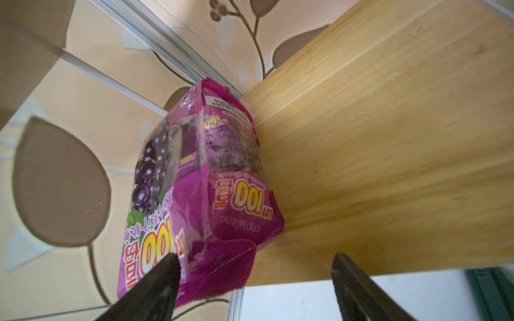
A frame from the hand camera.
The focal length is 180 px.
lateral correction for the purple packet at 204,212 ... Left
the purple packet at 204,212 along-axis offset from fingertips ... 0.6 inches
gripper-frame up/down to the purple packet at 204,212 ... 0.8 inches up
